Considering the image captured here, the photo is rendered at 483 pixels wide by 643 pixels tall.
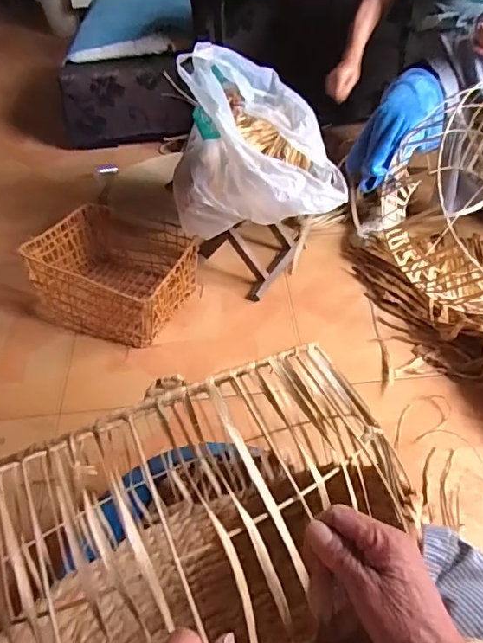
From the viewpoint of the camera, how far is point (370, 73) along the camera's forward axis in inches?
68.03

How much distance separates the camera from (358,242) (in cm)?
144.8

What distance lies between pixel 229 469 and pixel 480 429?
563mm

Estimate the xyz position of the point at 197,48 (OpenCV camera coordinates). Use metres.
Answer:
(-0.102, -0.636, 1.126)

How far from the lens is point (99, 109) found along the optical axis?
1.787 m

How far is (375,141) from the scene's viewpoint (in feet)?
3.997

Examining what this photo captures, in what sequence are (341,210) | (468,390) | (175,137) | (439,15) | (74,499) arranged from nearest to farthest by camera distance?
(74,499)
(468,390)
(439,15)
(341,210)
(175,137)

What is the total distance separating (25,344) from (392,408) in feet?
3.117

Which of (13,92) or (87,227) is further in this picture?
(13,92)

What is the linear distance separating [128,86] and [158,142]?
0.221 meters

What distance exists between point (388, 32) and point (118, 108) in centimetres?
98.5

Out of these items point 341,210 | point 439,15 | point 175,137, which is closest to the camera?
point 439,15

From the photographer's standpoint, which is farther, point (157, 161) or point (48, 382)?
point (157, 161)

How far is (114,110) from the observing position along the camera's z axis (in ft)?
5.903

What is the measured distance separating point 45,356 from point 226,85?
34.33 inches

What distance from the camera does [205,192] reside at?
109.9 centimetres

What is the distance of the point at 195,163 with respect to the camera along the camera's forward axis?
43.40 inches

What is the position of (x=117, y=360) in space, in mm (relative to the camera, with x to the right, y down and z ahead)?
(-313, 98, 1219)

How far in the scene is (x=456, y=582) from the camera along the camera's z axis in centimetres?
42.0

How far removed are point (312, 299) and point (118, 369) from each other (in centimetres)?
55.1

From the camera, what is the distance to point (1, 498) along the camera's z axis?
0.666m

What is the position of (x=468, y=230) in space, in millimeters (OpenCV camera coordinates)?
(720, -288, 1533)
